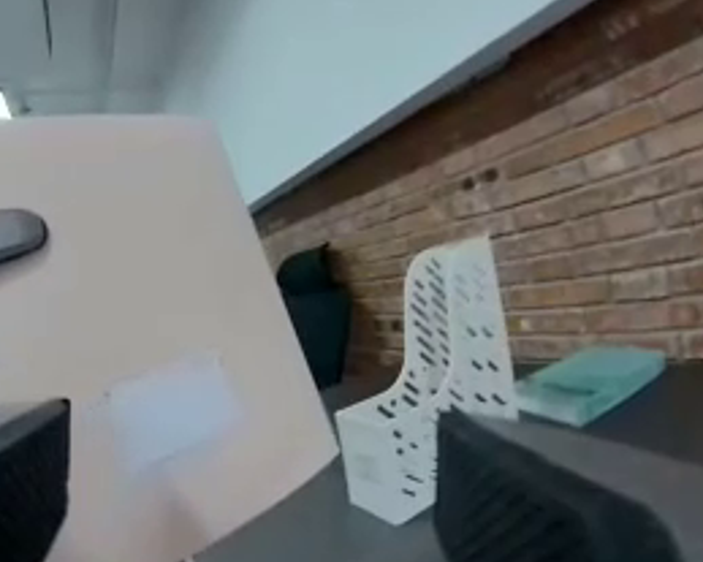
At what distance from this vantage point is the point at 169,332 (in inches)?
10.04

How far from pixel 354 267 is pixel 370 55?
0.742 meters

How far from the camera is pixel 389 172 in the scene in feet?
4.134

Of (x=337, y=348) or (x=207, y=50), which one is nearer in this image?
(x=337, y=348)

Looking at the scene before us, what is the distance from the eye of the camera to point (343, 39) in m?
1.095

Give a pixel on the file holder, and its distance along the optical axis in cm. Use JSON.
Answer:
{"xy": [441, 378], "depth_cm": 53.6}

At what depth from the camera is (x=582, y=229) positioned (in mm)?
833

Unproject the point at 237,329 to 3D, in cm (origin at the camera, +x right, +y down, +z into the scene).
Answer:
(-8.3, 3.8, 29.6)

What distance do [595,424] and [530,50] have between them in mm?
740

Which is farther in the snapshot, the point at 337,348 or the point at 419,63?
the point at 337,348

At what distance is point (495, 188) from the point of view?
3.228 ft

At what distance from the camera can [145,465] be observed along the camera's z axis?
22.4cm

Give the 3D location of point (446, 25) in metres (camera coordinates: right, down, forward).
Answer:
(0.235, -0.550, 0.809)

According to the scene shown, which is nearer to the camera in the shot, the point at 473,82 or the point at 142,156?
the point at 142,156

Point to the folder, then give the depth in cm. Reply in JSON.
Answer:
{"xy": [115, 329], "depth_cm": 22.8}

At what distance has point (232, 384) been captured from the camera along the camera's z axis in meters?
0.283

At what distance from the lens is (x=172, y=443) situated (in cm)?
24.0

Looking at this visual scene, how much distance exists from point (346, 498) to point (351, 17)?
3.814 feet

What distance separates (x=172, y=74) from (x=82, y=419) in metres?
3.279
